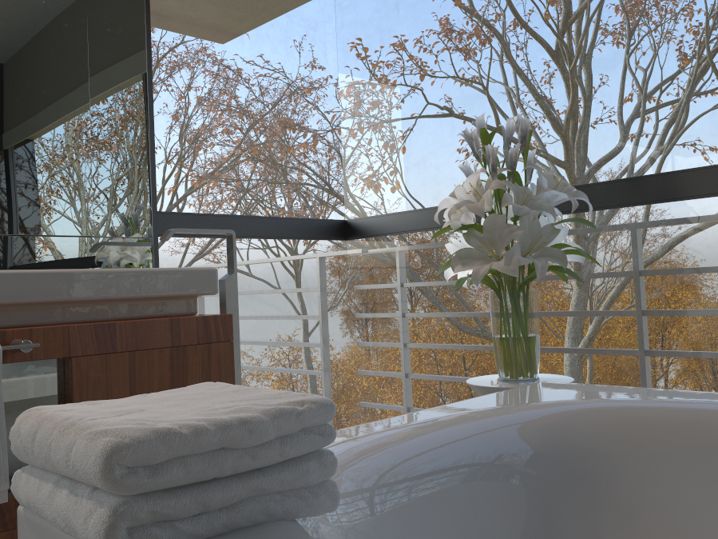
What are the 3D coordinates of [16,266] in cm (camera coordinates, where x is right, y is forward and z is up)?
(-107, 218, 1)

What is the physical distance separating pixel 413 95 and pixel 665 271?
241cm

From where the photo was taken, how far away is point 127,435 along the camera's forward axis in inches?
28.0

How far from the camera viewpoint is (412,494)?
3.88ft

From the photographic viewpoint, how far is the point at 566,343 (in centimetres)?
1506

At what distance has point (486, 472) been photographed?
1.33 m

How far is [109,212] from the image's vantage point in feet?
7.88

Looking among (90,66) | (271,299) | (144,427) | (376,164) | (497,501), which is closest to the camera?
(144,427)

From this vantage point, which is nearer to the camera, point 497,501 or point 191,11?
point 497,501

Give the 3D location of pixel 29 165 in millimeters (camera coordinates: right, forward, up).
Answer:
(-1039, 2200, 328)

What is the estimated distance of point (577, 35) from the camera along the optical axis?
47.4 ft

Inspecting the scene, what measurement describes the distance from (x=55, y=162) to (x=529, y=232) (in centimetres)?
150

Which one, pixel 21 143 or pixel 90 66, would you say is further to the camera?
pixel 90 66

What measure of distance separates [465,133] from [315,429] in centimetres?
145

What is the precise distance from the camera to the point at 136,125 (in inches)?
98.0

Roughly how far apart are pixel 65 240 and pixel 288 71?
3859mm

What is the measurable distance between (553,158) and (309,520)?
1327 centimetres

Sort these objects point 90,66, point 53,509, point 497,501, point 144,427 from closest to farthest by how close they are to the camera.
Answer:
1. point 144,427
2. point 53,509
3. point 497,501
4. point 90,66

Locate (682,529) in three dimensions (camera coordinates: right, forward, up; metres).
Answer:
(0.60, 1.35, -0.49)

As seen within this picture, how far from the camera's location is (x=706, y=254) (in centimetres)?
381

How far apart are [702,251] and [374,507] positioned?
3.36 m

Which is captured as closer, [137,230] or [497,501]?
[497,501]

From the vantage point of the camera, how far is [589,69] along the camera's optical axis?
1450 centimetres
